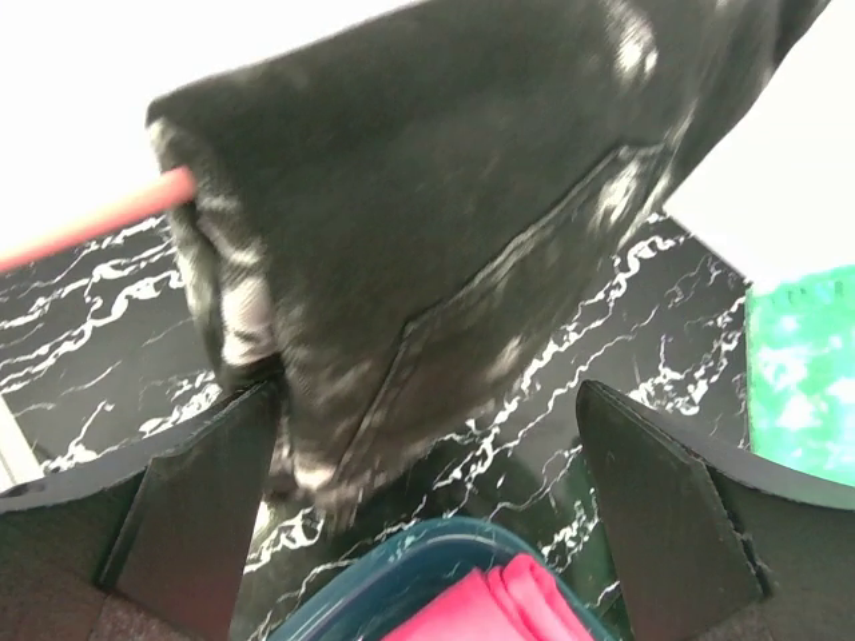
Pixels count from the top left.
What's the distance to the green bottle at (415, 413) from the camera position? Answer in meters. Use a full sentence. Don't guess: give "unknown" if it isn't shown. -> unknown
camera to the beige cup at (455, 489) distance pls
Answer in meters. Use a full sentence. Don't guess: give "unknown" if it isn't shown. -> unknown
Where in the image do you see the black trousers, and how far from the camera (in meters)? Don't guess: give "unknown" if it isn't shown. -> (441, 227), 0.115 meters
